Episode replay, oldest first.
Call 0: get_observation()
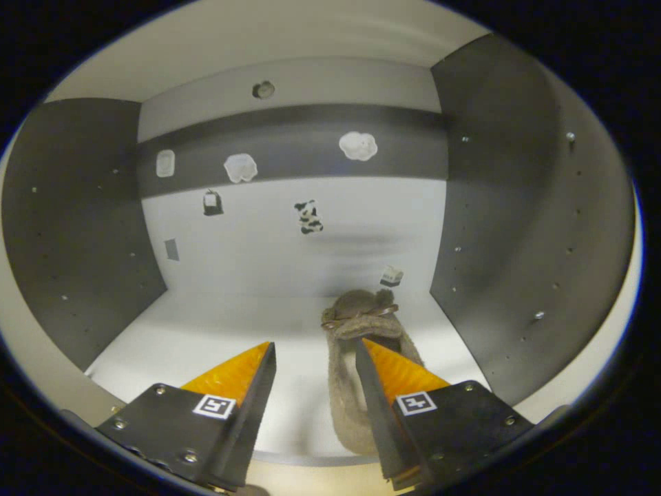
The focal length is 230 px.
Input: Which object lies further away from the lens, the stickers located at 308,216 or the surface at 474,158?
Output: stickers located at 308,216
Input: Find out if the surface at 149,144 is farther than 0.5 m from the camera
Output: nope
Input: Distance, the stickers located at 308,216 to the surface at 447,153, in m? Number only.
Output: 0.227
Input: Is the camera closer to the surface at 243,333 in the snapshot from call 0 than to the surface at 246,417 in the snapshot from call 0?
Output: nope
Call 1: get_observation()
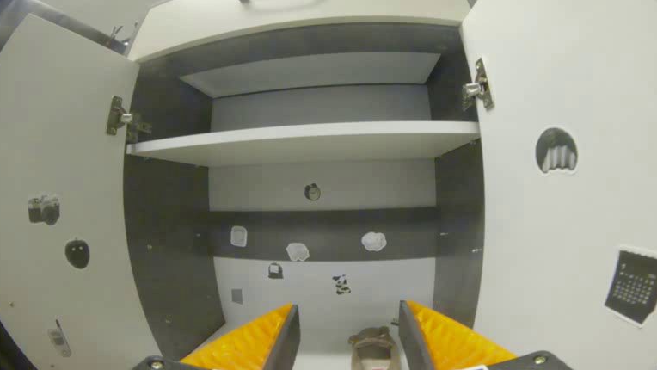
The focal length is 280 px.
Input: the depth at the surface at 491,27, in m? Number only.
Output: 0.198
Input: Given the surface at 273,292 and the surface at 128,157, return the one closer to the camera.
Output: surface at 128,157
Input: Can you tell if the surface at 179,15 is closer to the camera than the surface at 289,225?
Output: yep
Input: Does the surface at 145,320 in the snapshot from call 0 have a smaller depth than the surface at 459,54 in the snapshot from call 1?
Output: yep
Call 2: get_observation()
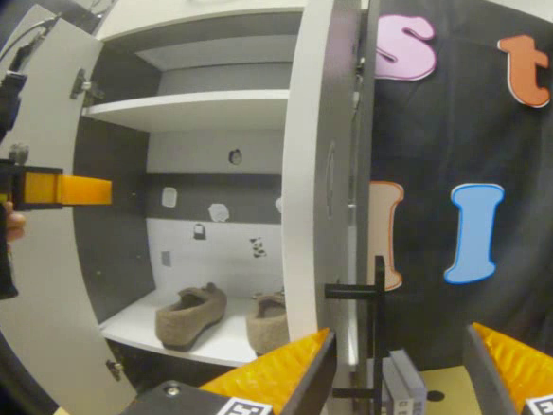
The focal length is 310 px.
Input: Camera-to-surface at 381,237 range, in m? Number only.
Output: 0.696
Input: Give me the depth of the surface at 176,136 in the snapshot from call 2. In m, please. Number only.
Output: 0.703
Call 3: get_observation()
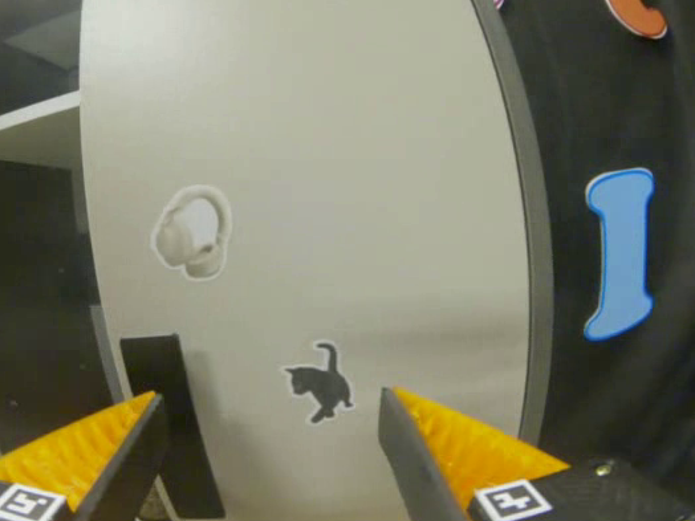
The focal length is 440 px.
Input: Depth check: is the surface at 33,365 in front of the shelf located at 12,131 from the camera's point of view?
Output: nope
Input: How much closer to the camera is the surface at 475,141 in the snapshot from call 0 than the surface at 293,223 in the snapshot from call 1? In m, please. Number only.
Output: 0.382
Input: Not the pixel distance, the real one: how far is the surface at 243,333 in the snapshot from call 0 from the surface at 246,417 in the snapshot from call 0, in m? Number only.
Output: 0.226
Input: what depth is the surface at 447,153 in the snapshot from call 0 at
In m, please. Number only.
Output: 0.261
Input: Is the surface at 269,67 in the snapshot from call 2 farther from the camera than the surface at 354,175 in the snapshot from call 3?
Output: yep
